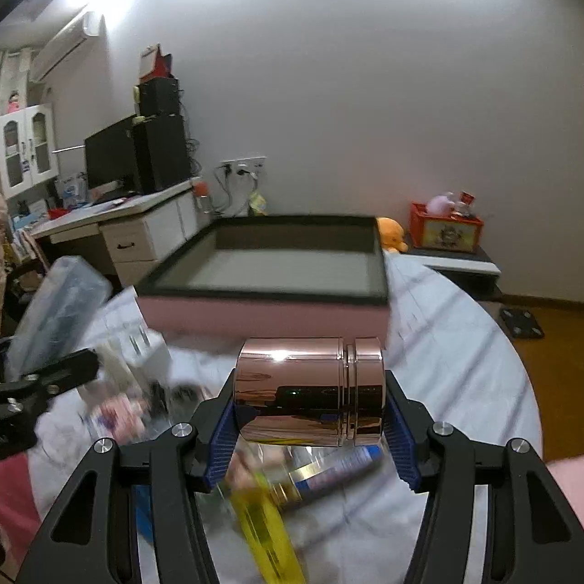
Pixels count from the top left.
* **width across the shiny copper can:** 5 centimeters
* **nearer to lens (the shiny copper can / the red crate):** the shiny copper can
